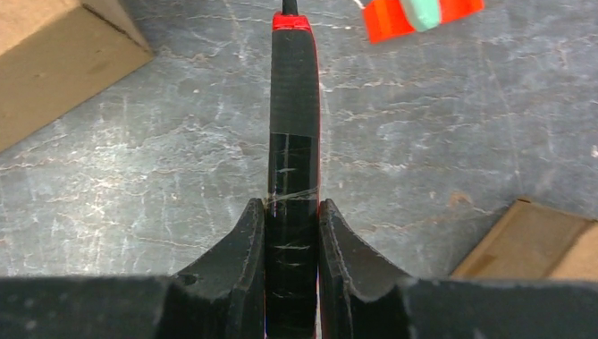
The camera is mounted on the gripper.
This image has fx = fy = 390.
Depth estimate for the spot at [178, 45], please.
About 25.7 cm.

Depth of the spot at [425, 42] from the viewer?
Depth: 28.1 cm.

What depth does the camera see the spot at [60, 122] at?
It's about 25.3 cm away.

how far the spot at [134, 190] from the spot at [178, 45]
I'd say 10.4 cm.

